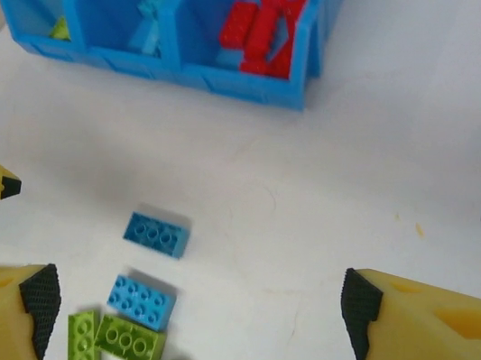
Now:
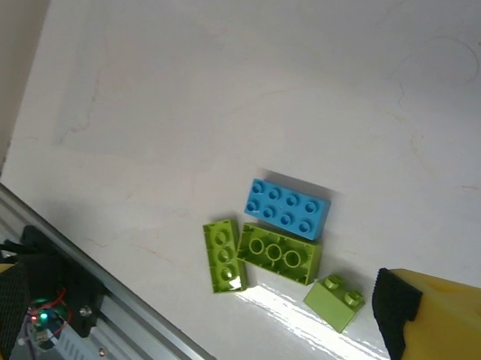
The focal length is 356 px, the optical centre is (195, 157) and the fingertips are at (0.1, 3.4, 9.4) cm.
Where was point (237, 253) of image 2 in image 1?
[95, 342]
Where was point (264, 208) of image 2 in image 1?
[123, 301]
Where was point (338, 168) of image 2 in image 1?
[184, 269]
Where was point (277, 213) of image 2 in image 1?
[133, 305]
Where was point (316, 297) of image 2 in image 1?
out of view
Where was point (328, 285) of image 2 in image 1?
out of view
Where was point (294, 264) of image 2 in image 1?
[140, 352]
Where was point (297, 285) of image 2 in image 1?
out of view
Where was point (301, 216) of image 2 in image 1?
[151, 309]
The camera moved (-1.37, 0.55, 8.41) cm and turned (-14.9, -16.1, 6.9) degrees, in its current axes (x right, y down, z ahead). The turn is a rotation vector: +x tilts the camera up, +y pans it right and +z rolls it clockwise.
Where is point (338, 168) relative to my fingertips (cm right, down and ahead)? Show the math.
In image 1: (184, 269)
Lens distortion: small
Without the rotation = (184, 269) rotated by (14.9, 16.1, -6.9) degrees = (292, 169)
Parallax in x = 292 - 338 = -46 px
Pixels from centre = 292 - 195 = 97 px
Depth = (focal length * move right - pixels from centre * move ahead) / parallax = (356 * (-1.37) - 97 * 8.41) / (-46) = (-487.72 - 815.77) / (-46) = -1303.49 / (-46) = 28.3 cm
Right of the camera = (x - centre x) * depth / focal length = (338 - 195) * 28.3 / 356 = 11.4 cm
Down from the camera = (y - centre y) * depth / focal length = (168 - 157) * 28.3 / 356 = 0.9 cm
From the fingertips = (right, down, depth) - fingertips = (11.4, 0.9, 28.3) - (0.1, 3.4, 9.4) = (11.3, -2.5, 18.9) cm
If I closed now, would that point be between the fingertips? no
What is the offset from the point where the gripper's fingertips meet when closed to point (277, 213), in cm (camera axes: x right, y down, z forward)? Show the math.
In image 1: (133, 305)
Lens distortion: small
Without the rotation = (133, 305) rotated by (14.9, 16.1, -6.9) degrees = (246, 204)
Parallax in x = 246 - 277 = -31 px
Pixels from centre = 246 - 195 = 51 px
Depth = (focal length * move right - pixels from centre * move ahead) / parallax = (356 * (-1.37) - 51 * 8.41) / (-31) = (-487.72 - 428.91) / (-31) = -916.63 / (-31) = 29.6 cm
Right of the camera = (x - centre x) * depth / focal length = (277 - 195) * 29.6 / 356 = 6.8 cm
Down from the camera = (y - centre y) * depth / focal length = (213 - 157) * 29.6 / 356 = 4.7 cm
From the fingertips = (right, down, depth) - fingertips = (6.8, 4.7, 29.6) - (0.1, 3.4, 9.4) = (6.7, 1.3, 20.2) cm
If I closed now, would that point be between the fingertips? no
